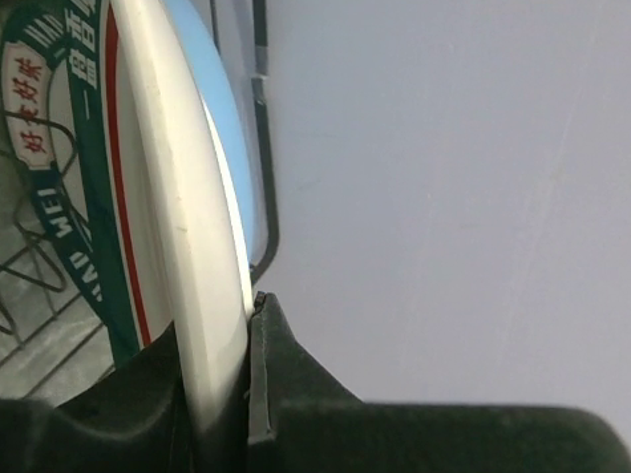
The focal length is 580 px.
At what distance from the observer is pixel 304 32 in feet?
1.22

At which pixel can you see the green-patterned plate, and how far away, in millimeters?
(182,184), 102 millimeters

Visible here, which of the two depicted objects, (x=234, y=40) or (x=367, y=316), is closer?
(x=234, y=40)

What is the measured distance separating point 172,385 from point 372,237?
1.133 ft

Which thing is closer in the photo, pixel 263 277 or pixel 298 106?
pixel 298 106

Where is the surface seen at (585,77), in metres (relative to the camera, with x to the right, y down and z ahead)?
(0.143, -0.085, 0.323)

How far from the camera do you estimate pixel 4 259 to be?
13.77 inches

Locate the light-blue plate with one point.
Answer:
(223, 93)

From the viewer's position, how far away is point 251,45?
38.1 centimetres

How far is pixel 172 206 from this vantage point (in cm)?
10.0

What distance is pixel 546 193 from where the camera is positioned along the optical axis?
36.1 cm

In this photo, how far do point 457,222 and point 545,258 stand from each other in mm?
58

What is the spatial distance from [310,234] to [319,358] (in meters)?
0.12

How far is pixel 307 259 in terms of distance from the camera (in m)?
0.46

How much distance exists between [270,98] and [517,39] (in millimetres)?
163

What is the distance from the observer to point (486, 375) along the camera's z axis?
0.44 meters

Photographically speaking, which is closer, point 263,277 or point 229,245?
point 229,245

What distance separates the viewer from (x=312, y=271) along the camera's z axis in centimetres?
46.1

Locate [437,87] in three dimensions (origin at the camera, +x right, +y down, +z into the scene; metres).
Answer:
(0.073, -0.091, 0.358)
